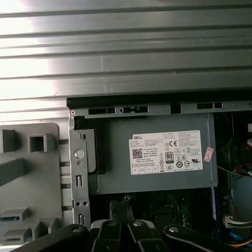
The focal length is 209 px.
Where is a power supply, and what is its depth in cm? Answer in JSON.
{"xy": [160, 152], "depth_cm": 22.1}
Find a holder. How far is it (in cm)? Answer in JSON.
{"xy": [8, 141], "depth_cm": 34.8}
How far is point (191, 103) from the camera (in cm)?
21.3
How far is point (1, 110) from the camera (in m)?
0.375
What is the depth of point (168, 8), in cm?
38.5
